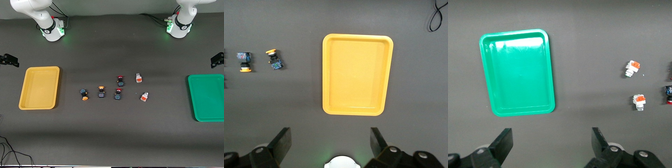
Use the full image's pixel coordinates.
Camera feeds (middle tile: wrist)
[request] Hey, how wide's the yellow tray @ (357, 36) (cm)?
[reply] The yellow tray @ (357, 36): about 26.6 cm.
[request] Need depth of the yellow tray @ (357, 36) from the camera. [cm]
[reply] Somewhere near 50.4 cm.
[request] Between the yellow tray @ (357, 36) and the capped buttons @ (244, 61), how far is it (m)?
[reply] Roughly 0.454 m in a straight line.
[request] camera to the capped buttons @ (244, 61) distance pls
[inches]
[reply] Estimated at 21.1 in.
